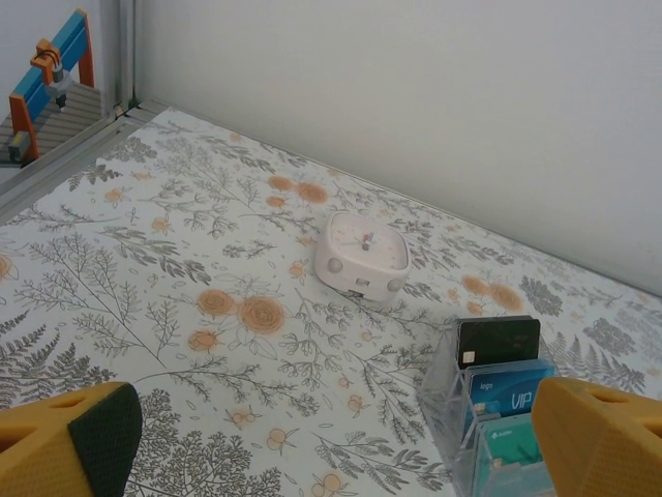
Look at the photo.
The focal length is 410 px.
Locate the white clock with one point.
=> (361,255)
